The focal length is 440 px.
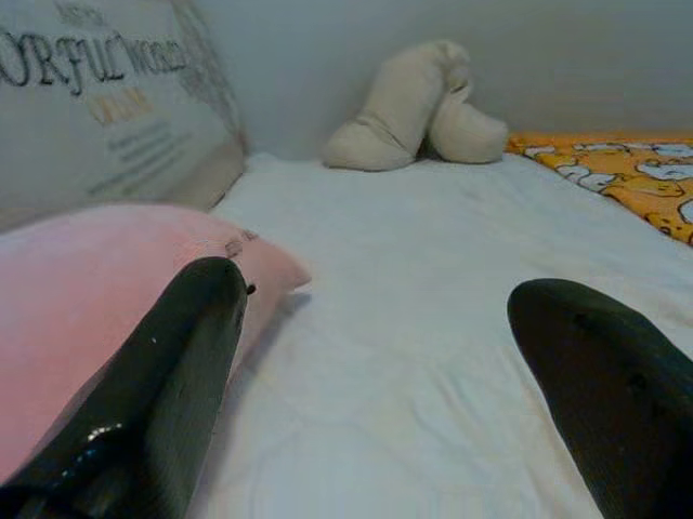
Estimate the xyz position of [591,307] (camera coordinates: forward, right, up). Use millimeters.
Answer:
(81, 46, -9)

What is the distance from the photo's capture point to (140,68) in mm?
742

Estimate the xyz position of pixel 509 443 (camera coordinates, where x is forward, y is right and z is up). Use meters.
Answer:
(0.316, 0.118, -0.135)

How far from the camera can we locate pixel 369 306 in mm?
499

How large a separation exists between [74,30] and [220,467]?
23.74 inches

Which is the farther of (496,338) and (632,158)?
(632,158)

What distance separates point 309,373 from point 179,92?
0.711 m

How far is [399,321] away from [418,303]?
47 millimetres

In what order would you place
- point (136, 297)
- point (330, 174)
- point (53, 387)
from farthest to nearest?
1. point (330, 174)
2. point (136, 297)
3. point (53, 387)

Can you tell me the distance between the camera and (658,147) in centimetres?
117.5

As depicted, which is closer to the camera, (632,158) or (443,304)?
(443,304)

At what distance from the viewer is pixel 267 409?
1.156 feet

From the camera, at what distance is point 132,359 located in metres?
0.064

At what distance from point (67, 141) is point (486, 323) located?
1.729 feet

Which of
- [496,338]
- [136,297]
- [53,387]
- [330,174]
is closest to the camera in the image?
[53,387]

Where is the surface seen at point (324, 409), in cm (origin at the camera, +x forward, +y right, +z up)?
(35.1, -1.7, -12.2)

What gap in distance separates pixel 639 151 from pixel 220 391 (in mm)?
1349

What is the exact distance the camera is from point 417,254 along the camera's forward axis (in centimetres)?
62.8

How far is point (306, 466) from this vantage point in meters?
0.303

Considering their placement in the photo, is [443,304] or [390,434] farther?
[443,304]

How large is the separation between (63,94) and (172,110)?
0.967 feet

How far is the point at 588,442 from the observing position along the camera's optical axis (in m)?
0.077

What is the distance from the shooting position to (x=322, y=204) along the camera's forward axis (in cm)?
83.8
